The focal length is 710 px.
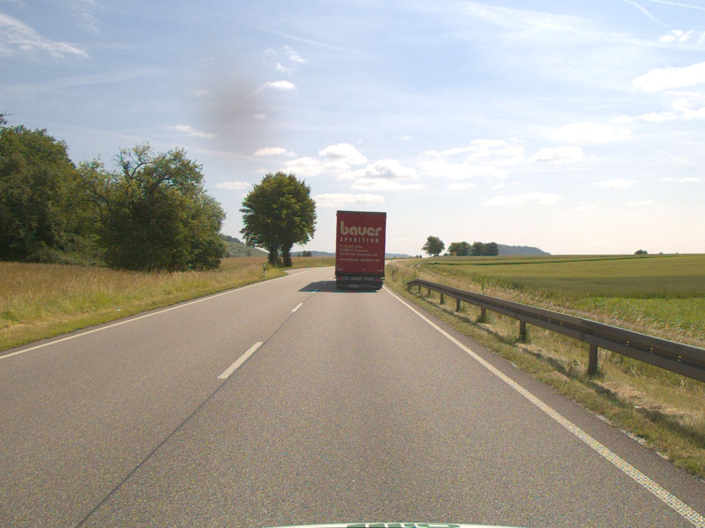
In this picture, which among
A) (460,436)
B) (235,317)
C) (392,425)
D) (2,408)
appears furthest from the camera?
(235,317)

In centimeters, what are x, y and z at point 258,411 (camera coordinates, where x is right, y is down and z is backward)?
(-95, 143, -726)

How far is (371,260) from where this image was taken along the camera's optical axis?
118 feet

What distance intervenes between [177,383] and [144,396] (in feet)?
2.50

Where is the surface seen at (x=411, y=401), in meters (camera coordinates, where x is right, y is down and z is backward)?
(0.65, 1.44, -7.82)

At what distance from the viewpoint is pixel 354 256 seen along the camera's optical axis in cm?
3575

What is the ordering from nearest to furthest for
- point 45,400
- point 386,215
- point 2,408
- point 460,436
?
1. point 460,436
2. point 2,408
3. point 45,400
4. point 386,215

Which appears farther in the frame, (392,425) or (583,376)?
(583,376)

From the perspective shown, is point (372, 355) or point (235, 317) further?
point (235, 317)

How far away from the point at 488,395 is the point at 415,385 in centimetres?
101

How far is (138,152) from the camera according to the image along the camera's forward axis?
45036 millimetres

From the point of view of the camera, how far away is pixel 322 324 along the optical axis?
17.0 metres

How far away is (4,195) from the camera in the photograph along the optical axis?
78.4 meters

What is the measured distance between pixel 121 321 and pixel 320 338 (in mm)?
6144

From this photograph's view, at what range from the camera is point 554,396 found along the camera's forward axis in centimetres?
826

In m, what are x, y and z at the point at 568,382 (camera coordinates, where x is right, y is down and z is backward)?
(2.77, 1.45, -9.10)

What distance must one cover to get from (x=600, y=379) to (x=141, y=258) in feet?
129

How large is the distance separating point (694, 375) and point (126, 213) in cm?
4193

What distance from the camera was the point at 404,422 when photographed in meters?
6.77

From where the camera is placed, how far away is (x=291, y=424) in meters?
6.72

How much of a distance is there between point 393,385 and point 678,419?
334 centimetres

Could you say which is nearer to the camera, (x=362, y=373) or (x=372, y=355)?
(x=362, y=373)

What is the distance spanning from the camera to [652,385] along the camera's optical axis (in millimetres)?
9473
